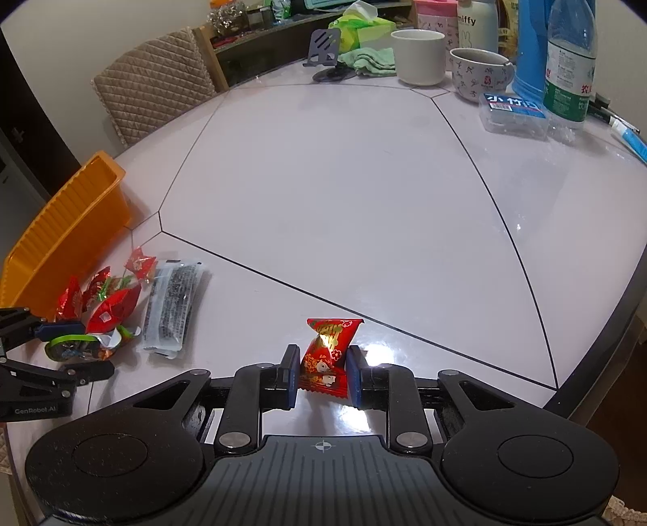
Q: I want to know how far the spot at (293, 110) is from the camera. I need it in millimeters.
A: about 409 mm
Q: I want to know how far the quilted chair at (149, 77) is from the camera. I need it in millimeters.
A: about 814 mm
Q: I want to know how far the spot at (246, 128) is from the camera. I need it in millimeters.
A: about 408 mm
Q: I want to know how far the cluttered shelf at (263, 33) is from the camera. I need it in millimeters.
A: about 783 mm
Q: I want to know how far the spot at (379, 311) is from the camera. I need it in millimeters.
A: about 209 mm
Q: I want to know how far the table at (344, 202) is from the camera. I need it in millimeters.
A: about 275 mm
